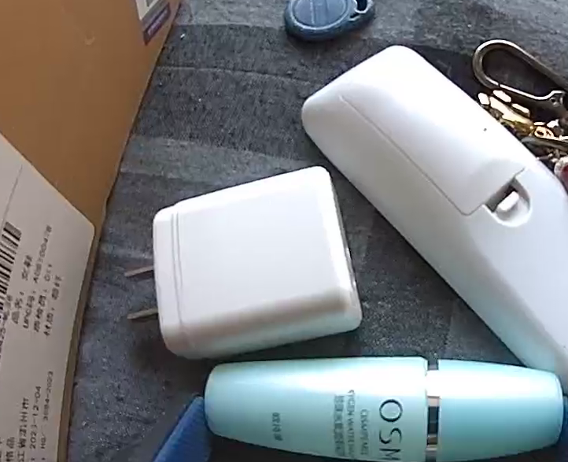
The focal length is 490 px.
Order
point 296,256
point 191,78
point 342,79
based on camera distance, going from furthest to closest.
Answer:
point 191,78
point 342,79
point 296,256

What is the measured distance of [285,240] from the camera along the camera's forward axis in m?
0.120

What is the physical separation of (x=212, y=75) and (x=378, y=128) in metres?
0.070

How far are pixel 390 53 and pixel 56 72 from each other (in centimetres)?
10.4

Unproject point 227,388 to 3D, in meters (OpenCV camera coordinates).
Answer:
(-0.015, 0.038, 0.113)

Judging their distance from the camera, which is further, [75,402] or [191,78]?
[191,78]

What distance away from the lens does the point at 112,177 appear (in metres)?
0.159

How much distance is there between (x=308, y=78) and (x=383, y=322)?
88 mm

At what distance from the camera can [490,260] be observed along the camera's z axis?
11.6 cm

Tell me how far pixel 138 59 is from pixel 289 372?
0.122 m

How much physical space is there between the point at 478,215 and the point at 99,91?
12.0cm

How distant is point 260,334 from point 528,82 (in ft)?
0.400

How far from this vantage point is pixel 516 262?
0.114m

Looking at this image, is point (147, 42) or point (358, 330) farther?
point (147, 42)

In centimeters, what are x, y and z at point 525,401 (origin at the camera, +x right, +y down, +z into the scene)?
(5.3, 3.9, 9.5)

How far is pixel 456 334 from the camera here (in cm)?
12.2

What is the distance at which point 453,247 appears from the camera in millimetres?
121

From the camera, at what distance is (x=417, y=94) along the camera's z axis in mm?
137

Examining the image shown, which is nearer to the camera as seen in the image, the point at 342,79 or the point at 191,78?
the point at 342,79

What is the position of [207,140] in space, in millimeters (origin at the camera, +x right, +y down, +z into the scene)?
(-26, -30, 160)

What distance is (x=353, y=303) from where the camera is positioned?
0.114m

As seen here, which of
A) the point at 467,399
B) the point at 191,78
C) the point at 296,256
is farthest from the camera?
the point at 191,78

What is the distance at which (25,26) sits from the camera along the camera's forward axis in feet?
0.334
